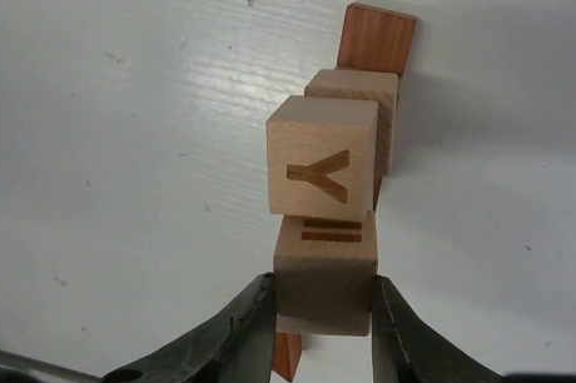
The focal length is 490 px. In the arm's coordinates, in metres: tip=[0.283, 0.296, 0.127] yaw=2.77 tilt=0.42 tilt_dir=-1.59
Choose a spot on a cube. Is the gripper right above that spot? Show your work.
Cube: at (322, 287)
Where the gripper would land: (324, 289)
Error right in the picture ≈ -0.001 m
Error up in the picture ≈ 0.002 m
Picture right, in the arm's axes = (cos(yaw), sin(yaw)) = (cos(2.77), sin(2.77)) = (-0.932, 0.363)
Picture up, in the arm's axes = (-sin(yaw), cos(yaw)) = (-0.363, -0.932)
Move = error right × picture right + error up × picture up = -0.001 × (-0.932, 0.363) + 0.002 × (-0.363, -0.932) = (0.000, -0.002) m
Goal = tip + move = (0.283, 0.296) + (0.000, -0.002) = (0.283, 0.294) m
Distance to move = √(0.000² + (-0.002)²) = 0.002 m
Lined up (within 0.02 m)? 0.002 < 0.02, so yes
